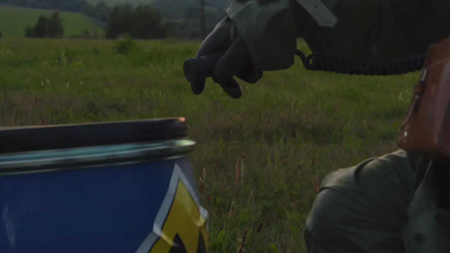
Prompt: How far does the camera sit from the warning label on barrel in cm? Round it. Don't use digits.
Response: Two hundred five centimetres

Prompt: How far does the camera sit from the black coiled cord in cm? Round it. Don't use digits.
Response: Two hundred eighteen centimetres

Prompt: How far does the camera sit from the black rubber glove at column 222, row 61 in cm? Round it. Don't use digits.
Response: Two hundred thirteen centimetres

